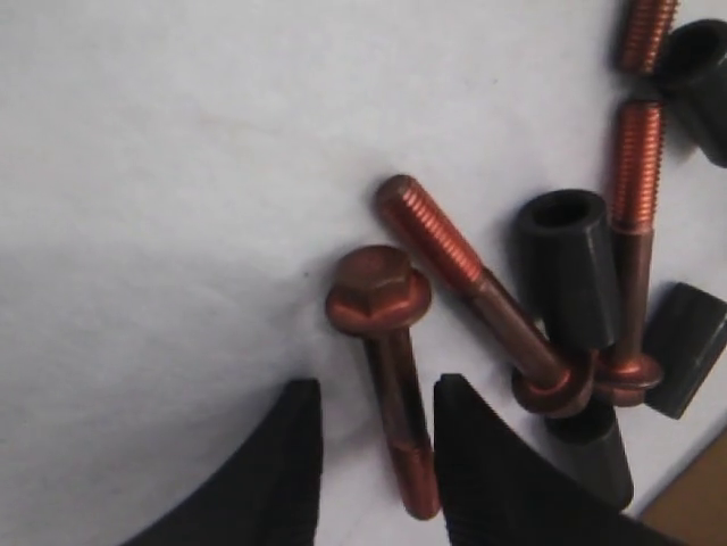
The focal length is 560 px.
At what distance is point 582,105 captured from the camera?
12.2cm

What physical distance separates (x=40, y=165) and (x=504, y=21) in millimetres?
84

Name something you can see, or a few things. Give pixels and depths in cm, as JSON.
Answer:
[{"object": "black sleeve", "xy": [568, 266], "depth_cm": 12.0}, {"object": "copper hex-head bolt", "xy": [379, 305], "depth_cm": 10.0}]

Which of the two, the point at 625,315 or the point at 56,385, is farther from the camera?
the point at 625,315

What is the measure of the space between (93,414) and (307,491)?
0.134 feet

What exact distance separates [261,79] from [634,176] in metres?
0.086

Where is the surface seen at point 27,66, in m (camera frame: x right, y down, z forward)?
(-0.048, -0.026, 0.079)

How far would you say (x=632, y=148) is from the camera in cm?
12.7

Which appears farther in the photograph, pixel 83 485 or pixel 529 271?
pixel 529 271

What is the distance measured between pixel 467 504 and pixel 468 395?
21mm

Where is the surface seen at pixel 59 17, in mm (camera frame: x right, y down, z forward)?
(-43, -32, 79)

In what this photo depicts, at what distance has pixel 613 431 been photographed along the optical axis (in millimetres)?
145

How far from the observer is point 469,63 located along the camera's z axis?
0.107 metres

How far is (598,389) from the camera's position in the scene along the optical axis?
0.477 ft

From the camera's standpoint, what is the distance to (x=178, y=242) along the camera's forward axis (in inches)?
3.81

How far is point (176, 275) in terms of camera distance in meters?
0.099

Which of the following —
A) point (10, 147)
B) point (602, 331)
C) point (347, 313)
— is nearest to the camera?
point (10, 147)

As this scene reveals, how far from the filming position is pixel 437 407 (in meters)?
0.109
